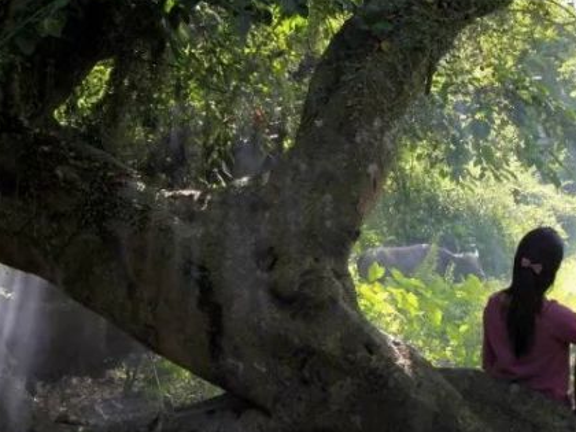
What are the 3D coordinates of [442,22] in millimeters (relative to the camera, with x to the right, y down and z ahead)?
(721, -909, 4329)

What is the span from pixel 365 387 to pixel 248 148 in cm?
541

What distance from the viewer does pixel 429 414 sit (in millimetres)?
3372

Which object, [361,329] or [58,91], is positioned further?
[58,91]

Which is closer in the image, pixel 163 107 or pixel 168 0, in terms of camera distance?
pixel 168 0

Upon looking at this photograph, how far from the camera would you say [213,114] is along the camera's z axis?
5730mm

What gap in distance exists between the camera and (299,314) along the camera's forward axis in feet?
11.4

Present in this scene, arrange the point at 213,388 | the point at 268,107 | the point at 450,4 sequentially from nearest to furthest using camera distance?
the point at 450,4, the point at 268,107, the point at 213,388

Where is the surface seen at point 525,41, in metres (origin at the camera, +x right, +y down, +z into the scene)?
(1.92, -1.41, 7.51)

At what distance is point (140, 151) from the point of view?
6.05m

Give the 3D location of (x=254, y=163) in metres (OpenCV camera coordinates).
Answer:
(-0.33, -0.51, 8.92)

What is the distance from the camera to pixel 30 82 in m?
4.68

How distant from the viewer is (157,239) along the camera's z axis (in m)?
3.72

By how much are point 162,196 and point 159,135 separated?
2238 mm

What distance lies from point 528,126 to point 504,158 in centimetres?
79

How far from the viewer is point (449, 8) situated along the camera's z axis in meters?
4.39

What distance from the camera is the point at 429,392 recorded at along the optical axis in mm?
3420

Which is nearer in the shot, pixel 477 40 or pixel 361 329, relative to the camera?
pixel 361 329

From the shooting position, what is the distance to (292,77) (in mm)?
6342

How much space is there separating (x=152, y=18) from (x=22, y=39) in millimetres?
1323

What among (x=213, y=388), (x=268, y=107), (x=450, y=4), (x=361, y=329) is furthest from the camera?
(x=213, y=388)

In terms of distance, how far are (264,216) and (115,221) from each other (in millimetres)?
621

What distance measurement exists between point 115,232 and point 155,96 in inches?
71.9
